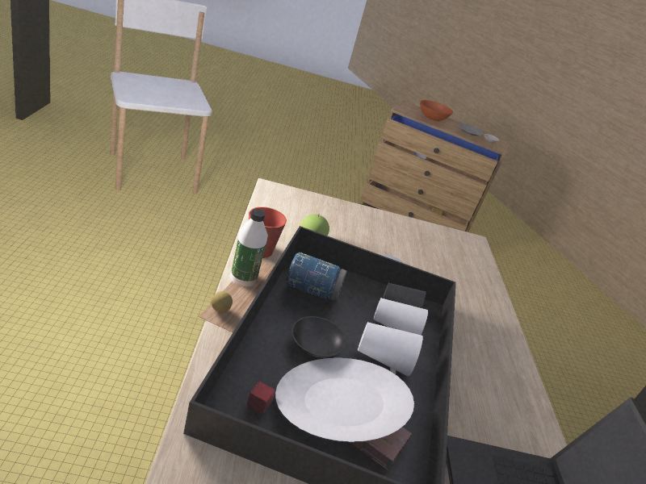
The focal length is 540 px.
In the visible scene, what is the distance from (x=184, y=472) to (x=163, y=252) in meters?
1.66

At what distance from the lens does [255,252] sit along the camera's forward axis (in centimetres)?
114.5

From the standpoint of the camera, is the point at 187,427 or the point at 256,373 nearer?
the point at 187,427

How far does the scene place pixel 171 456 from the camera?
81.3 centimetres

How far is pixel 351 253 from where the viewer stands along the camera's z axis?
51.84 inches

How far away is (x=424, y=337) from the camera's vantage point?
1200 mm

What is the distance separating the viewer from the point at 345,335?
3.736ft

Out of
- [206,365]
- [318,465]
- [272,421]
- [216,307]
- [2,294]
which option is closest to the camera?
[318,465]

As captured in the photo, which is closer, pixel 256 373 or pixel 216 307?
pixel 256 373

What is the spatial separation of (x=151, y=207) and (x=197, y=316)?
790 mm

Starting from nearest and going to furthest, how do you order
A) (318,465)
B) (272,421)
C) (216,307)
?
(318,465)
(272,421)
(216,307)

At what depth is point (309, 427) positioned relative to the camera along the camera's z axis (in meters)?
0.86

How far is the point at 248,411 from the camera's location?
0.91 m

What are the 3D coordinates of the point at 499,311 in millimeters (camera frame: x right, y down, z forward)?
(448, 177, 1370)

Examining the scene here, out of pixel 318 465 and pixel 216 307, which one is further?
pixel 216 307

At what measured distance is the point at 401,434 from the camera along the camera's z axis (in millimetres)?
923

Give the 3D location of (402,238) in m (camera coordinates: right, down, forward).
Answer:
(0.230, -0.010, 1.559)

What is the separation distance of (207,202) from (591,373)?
2003mm

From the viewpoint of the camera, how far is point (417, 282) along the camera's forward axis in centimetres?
131.1

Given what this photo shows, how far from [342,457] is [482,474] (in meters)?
0.24

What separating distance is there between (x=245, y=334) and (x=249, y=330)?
18 millimetres

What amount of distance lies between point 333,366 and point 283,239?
1.467 ft

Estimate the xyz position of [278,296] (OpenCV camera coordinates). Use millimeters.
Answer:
(-97, 120, 1189)
